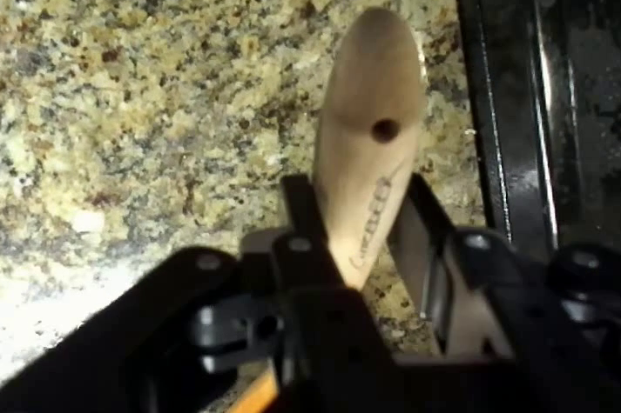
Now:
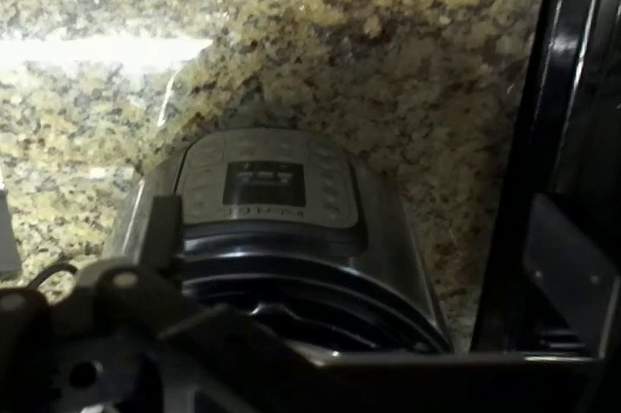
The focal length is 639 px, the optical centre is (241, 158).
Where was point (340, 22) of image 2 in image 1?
hidden
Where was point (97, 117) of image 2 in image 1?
out of view
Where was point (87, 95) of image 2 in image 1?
out of view
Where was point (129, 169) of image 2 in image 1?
out of view
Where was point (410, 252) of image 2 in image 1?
out of view
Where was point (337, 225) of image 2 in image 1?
out of view
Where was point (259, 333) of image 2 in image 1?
on the gripper
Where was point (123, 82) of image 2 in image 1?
out of view
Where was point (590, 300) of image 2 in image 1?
on the gripper
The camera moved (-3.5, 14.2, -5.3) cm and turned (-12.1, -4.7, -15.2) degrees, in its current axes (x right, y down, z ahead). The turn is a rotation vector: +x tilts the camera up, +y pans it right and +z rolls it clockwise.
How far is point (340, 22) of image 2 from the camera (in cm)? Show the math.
In image 1: hidden, so can't triangulate
Depth by eye ≈ 44.0 cm
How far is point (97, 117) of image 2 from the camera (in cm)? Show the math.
In image 1: out of view, so can't triangulate
Depth by eye ≈ 48.4 cm
